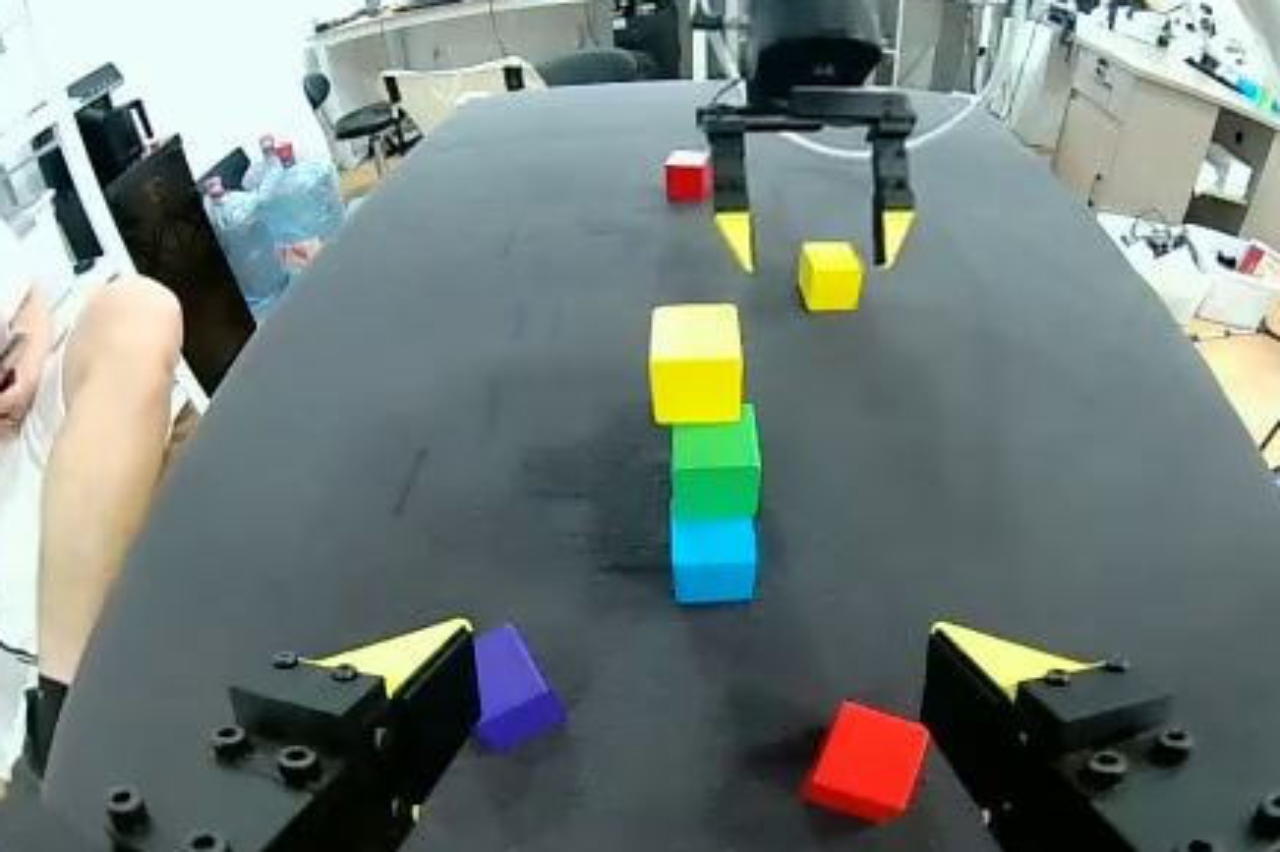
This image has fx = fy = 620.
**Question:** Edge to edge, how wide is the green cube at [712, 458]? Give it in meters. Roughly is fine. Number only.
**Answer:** 0.03

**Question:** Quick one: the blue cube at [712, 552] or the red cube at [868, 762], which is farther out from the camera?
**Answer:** blue cube

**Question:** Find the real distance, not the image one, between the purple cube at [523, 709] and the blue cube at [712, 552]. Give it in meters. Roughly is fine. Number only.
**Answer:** 0.09

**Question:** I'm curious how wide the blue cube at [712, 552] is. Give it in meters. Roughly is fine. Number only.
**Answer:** 0.03

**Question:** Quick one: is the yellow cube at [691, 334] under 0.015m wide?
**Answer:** No.

